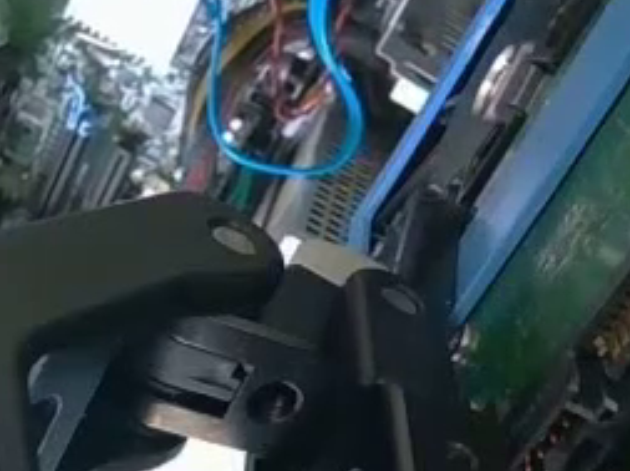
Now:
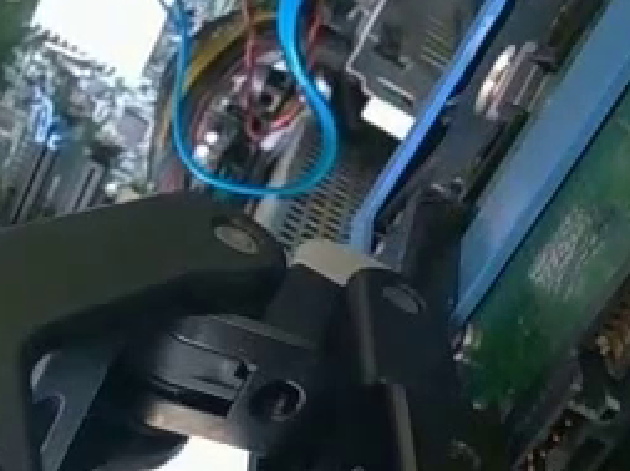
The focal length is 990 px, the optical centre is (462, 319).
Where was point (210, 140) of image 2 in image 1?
[234, 127]
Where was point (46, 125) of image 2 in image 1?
[76, 113]
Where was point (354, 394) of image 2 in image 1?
on the gripper
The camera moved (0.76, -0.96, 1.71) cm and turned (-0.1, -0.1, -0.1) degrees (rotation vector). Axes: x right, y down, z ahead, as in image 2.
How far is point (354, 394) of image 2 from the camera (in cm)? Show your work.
In image 1: it moves with the camera, so can't triangulate
Depth by eye ~ 10.0 cm
